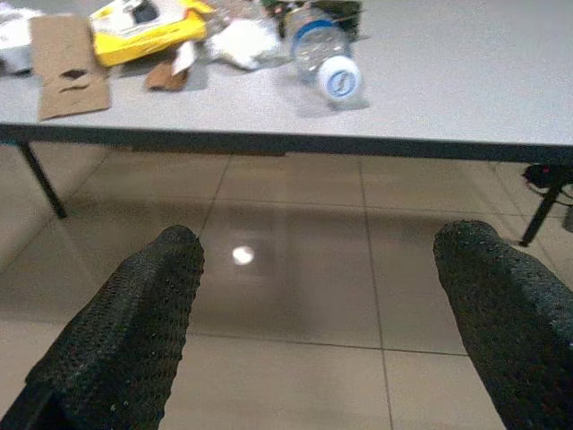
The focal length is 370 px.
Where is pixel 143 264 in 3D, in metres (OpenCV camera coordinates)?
(-0.030, 0.010, 0.075)

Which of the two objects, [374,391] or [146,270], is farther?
[374,391]

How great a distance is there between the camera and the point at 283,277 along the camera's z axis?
3.319 feet

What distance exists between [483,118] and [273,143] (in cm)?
17.3

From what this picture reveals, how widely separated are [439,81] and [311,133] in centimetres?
15.8

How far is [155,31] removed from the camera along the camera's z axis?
35.7 cm

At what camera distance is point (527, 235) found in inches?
44.26

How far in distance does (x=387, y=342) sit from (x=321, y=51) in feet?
2.455

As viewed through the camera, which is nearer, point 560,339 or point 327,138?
point 560,339

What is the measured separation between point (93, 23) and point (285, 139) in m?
0.268

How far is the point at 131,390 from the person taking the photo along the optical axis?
0.061 metres

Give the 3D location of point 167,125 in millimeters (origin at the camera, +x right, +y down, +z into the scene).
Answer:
(-98, -71, 286)

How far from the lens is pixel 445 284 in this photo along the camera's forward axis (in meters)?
0.095

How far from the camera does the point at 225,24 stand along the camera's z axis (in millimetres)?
369

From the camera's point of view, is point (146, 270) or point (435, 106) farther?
point (435, 106)

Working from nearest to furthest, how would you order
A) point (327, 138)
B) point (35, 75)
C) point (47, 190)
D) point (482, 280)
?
point (482, 280)
point (327, 138)
point (35, 75)
point (47, 190)

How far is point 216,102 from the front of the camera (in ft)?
1.028

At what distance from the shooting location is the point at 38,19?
36.2 cm

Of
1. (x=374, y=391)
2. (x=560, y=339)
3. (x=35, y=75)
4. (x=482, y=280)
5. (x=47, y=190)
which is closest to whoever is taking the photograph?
(x=560, y=339)

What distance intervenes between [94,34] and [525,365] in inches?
17.08

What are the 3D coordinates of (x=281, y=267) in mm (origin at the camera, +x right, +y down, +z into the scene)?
(-26, 149, 1036)

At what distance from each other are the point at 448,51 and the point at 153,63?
32.3 cm

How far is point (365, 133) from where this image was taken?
27.6cm
